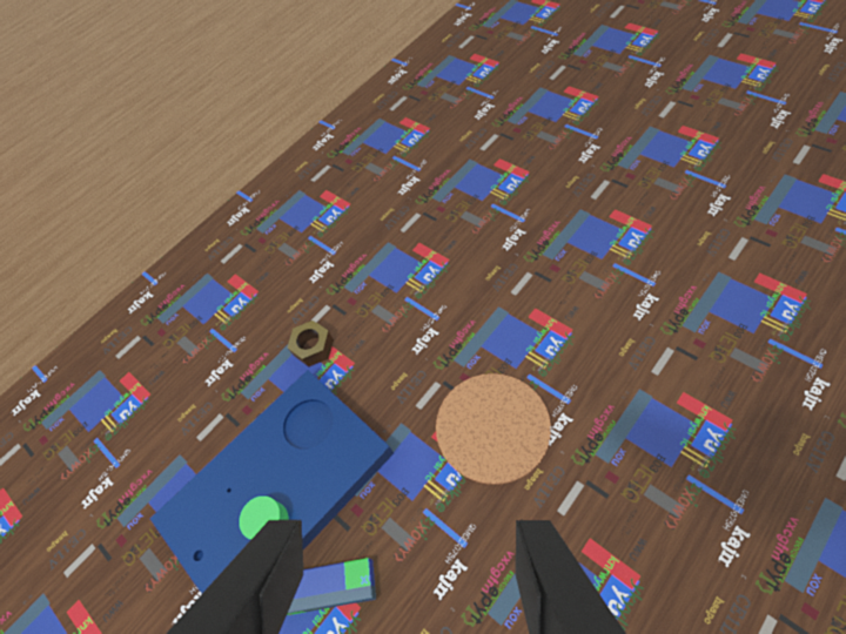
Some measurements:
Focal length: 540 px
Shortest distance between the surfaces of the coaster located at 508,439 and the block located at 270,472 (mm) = 41
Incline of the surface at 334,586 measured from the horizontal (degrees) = 0
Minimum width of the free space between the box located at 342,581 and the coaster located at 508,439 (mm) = 101
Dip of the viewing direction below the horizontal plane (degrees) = 58
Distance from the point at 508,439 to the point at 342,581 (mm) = 180
